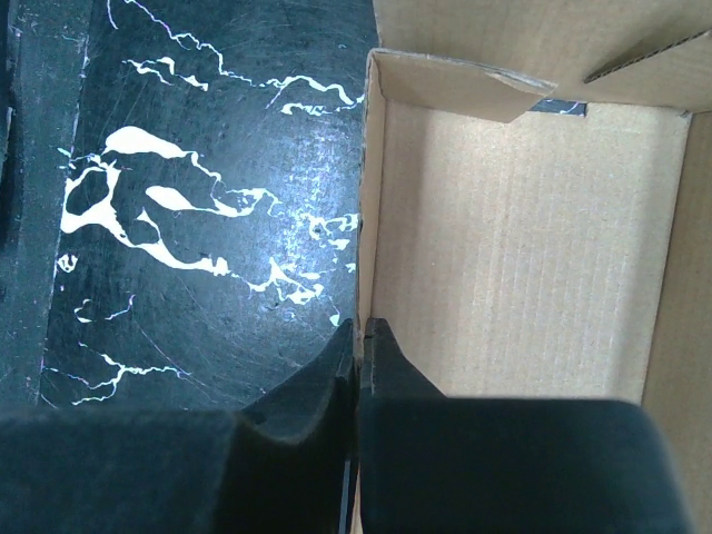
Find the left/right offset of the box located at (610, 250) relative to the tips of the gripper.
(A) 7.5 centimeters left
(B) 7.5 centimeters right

B

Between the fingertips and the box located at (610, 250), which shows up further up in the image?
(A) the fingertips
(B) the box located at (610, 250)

B

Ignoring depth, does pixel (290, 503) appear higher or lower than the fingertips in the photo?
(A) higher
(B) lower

B

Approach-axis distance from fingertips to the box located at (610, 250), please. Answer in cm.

1.4 centimeters

